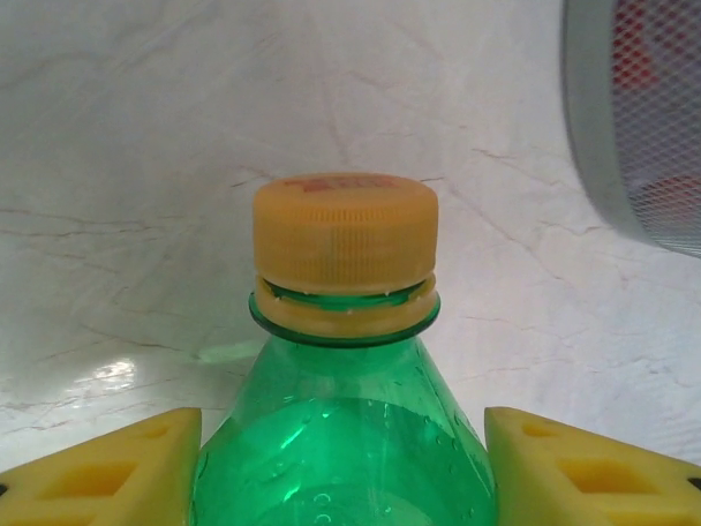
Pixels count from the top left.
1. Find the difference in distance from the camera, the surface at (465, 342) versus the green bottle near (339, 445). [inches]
4.0 inches behind.
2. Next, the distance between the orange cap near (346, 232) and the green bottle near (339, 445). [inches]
Straight line: 1.3 inches.
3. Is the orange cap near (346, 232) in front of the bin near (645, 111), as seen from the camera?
yes
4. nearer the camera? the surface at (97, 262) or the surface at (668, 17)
That would be the surface at (97, 262).
